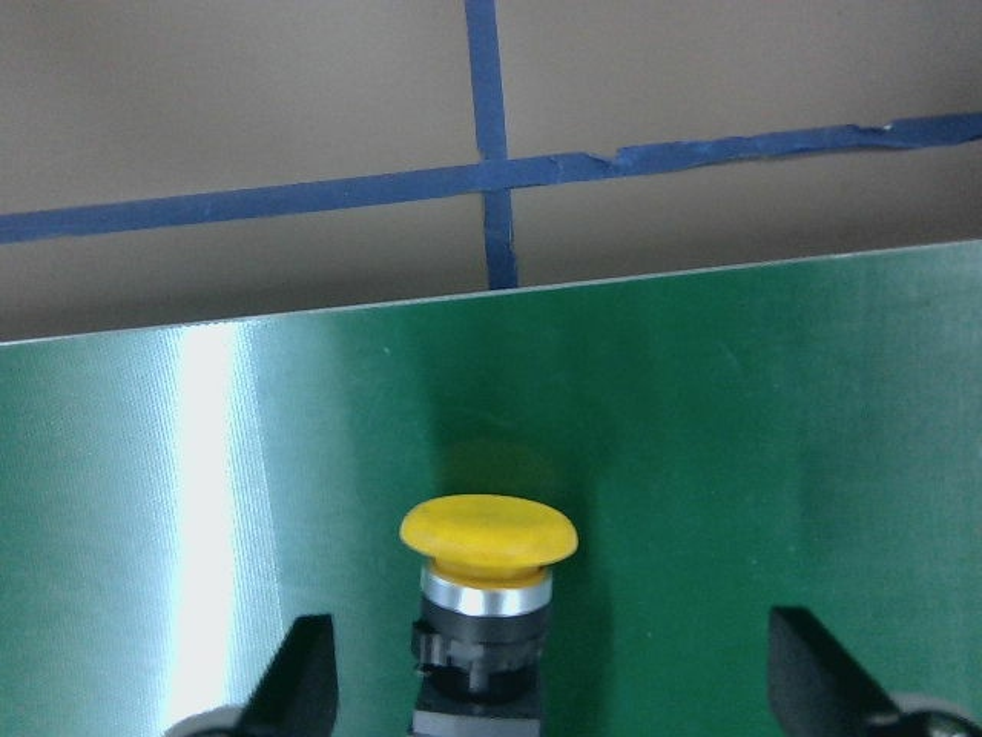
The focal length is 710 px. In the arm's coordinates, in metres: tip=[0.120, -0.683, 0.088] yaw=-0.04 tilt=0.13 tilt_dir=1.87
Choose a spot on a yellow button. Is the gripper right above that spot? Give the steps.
Yellow button: at (487, 561)
Going straight down, the gripper lands at: (546, 624)
Offset right in the picture ≈ -0.013 m
Offset up in the picture ≈ 0.016 m
Picture right, in the arm's axes = (cos(yaw), sin(yaw)) = (cos(-0.04), sin(-0.04)) = (0.999, -0.040)
Picture up, in the arm's axes = (-sin(yaw), cos(yaw)) = (0.040, 0.999)
Move = offset right × picture right + offset up × picture up = -0.013 × (0.999, -0.040) + 0.016 × (0.040, 0.999) = (-0.012, 0.017) m
Goal = tip + move = (0.120, -0.683) + (-0.012, 0.017) = (0.108, -0.666) m
Distance to move = √((-0.012)² + 0.017²) = 0.021 m
Lined up (within 0.02 m)? 0.021 ≥ 0.02, so no
